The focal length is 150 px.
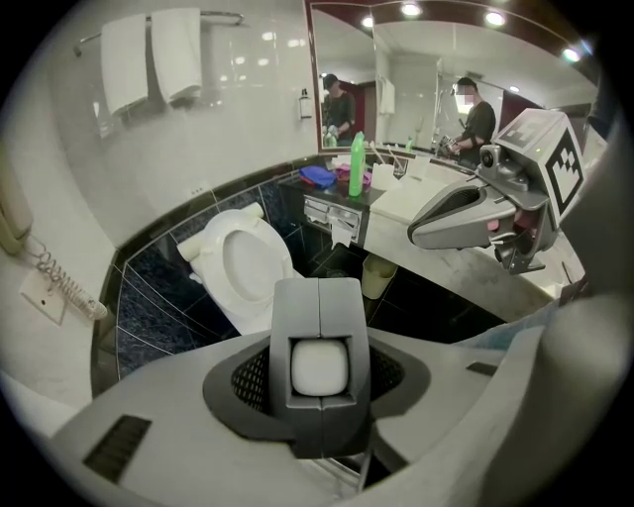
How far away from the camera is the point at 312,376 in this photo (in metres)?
0.069

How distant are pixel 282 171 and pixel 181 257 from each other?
66.6cm

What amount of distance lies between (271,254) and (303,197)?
32.9 cm

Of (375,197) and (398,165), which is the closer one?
(375,197)

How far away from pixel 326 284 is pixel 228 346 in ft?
0.223

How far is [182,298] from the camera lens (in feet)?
1.977

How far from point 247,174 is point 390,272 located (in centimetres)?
100.4

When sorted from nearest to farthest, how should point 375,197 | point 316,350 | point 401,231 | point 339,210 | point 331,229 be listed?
point 316,350 → point 401,231 → point 375,197 → point 339,210 → point 331,229

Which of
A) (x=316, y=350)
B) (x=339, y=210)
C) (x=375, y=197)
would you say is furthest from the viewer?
(x=339, y=210)

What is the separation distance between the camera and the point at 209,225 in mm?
420

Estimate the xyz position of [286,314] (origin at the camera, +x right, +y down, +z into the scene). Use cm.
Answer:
(-1.5, 3.5, 7.9)

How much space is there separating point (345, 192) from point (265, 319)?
0.670 meters

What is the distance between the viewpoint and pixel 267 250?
585mm

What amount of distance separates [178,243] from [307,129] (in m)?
0.896

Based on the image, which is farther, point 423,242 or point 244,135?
point 244,135

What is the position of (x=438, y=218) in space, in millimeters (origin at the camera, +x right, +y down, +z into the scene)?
(119, -32, 117)

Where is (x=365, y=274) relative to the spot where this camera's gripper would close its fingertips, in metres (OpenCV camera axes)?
(0.321, 0.095, 0.818)

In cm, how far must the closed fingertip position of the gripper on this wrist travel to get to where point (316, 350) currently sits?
3.4

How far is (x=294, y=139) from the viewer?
70.8cm

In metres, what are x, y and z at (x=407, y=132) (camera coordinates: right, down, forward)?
(1.173, -1.503, 1.393)

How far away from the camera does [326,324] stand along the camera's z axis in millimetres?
78

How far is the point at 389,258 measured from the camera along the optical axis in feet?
1.942

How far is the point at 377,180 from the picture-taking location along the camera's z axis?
0.603 m

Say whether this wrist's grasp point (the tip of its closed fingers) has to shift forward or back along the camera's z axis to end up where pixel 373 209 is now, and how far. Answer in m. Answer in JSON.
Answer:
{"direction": "forward", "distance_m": 0.398}

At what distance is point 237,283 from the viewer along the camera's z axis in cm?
54.6

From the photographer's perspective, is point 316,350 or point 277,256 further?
point 277,256

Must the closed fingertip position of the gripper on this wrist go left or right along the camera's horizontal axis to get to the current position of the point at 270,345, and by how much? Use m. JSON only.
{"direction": "left", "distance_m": 0.032}
